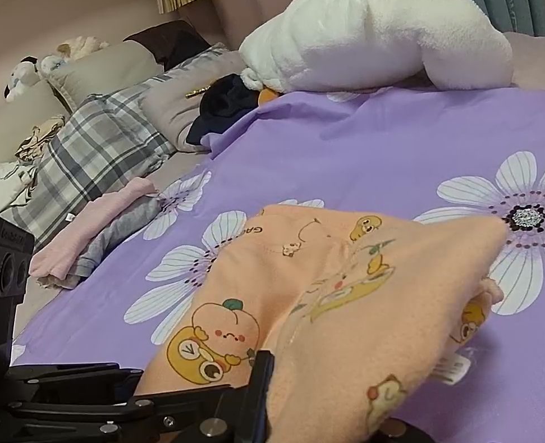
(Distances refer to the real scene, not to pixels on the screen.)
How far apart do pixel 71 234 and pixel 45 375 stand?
1.557 feet

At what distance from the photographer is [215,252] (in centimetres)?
43.7

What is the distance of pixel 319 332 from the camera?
10.1cm

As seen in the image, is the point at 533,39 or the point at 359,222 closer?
the point at 359,222

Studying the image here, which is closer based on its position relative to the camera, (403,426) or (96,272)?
(403,426)

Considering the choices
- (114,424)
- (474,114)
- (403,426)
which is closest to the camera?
(403,426)

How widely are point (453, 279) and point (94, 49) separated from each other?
154.7 cm

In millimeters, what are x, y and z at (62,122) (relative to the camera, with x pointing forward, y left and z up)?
(887, 642, 325)

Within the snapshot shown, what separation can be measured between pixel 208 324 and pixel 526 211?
1.057ft

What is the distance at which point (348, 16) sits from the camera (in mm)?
433

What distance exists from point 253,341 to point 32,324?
0.531 metres

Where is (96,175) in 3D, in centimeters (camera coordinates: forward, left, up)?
(80.2, 45.2, 13.2)

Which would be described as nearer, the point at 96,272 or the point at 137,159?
the point at 96,272

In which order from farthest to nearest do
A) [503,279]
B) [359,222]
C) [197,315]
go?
[503,279], [359,222], [197,315]

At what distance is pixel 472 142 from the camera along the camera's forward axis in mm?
402

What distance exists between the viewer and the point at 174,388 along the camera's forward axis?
14.9 centimetres

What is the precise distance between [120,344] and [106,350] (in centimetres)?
2.1

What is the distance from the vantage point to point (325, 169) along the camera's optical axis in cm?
50.7

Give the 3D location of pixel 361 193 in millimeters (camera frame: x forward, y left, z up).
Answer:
(423, -110, 37)

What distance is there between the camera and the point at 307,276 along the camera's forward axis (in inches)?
7.23

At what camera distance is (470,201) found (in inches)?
13.16

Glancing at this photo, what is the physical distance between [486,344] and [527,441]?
8.0 centimetres

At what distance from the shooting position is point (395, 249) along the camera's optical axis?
11.1 centimetres
